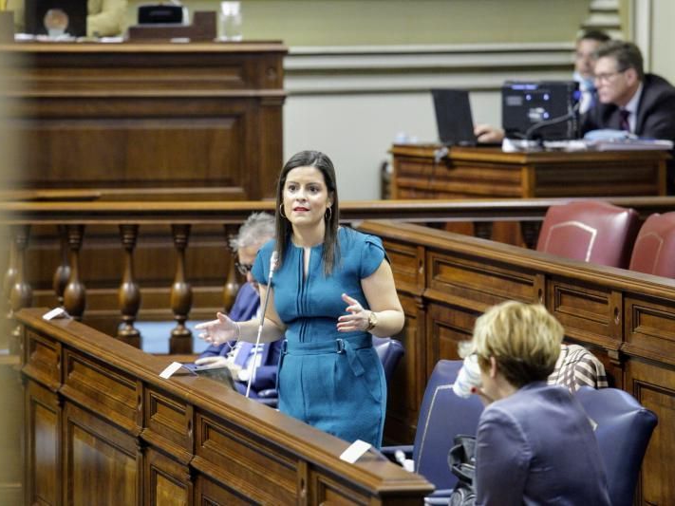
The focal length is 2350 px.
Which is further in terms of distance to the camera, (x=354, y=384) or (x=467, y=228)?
(x=467, y=228)

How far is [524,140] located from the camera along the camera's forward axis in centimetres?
1387

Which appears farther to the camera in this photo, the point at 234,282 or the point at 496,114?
the point at 496,114

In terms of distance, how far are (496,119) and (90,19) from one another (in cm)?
502

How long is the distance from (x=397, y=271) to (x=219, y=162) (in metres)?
3.99

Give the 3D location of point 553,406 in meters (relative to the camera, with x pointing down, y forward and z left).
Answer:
(0.29, 4.41, -0.41)

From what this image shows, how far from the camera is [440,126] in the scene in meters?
14.7

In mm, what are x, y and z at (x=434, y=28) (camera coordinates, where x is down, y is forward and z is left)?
(-1924, 20114, -828)

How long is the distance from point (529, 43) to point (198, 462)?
47.4 feet

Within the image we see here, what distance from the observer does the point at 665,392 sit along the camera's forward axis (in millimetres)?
6485

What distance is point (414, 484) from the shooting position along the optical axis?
431 cm

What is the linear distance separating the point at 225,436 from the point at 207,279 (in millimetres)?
7398

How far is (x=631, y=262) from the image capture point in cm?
859

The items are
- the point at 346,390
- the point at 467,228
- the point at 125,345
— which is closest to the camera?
the point at 346,390

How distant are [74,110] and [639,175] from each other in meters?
3.22

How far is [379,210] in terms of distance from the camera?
421 inches

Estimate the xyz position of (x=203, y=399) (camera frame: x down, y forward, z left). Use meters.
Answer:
(0.38, 6.19, 0.35)

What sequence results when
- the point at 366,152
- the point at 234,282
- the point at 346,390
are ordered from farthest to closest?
the point at 366,152
the point at 234,282
the point at 346,390

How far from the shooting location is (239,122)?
13.5 m

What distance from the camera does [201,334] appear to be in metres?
6.24

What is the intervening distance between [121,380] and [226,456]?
150 cm

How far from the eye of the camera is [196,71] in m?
13.4
